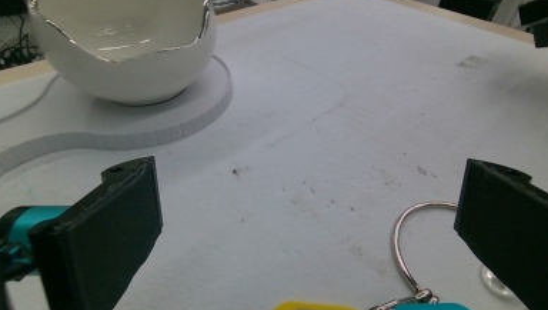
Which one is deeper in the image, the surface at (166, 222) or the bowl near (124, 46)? The bowl near (124, 46).
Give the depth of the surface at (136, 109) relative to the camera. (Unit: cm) Approximately 26.4 centimeters.
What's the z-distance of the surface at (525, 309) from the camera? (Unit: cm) Approximately 16.9 centimeters.
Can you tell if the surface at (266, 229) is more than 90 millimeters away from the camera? Yes.
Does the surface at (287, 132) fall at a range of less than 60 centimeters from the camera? Yes.
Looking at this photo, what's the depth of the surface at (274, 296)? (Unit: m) Approximately 0.169 meters.
